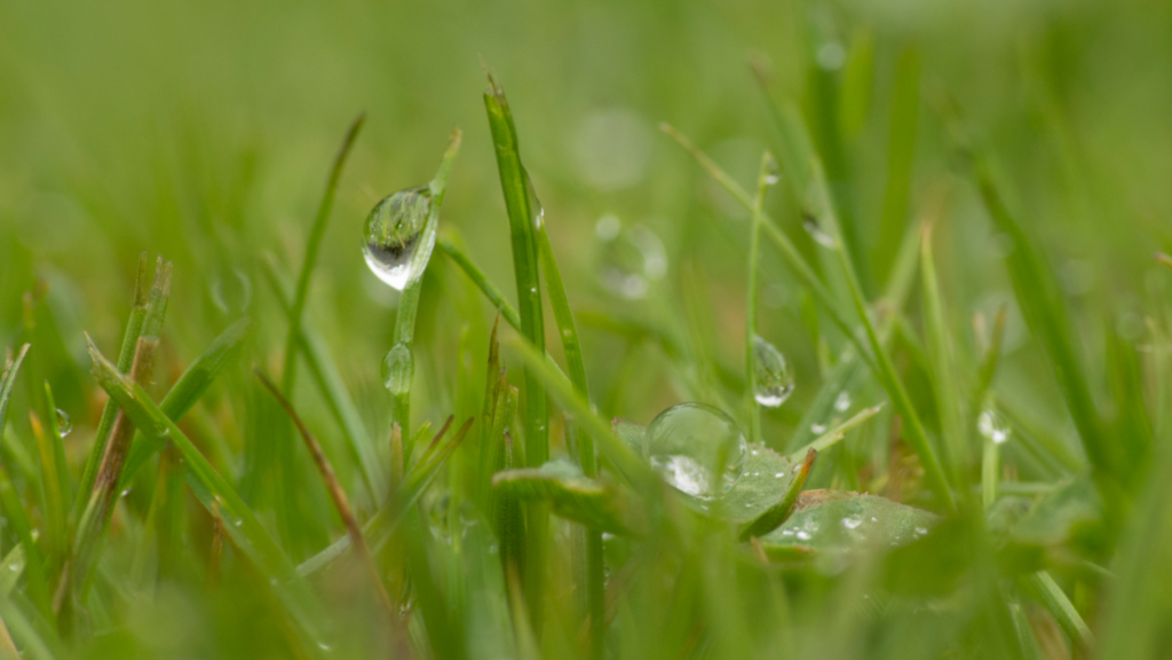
- the green grass blade at (x=881, y=354) depth estimate: 0.050 m.
- measured depth of the curved grass blade at (x=417, y=283): 0.046 m.
- the transparent water bead at (x=396, y=235) depth (from camera): 0.049 m.
- measured depth of the surface at (x=878, y=415): 0.057 m.
- the surface at (x=695, y=484) depth from viewpoint: 0.044 m.
- distance between the transparent water bead at (x=396, y=235) and the broad green leaf at (x=847, y=525): 0.022 m.
- the surface at (x=532, y=559) distance from lens: 0.044 m.
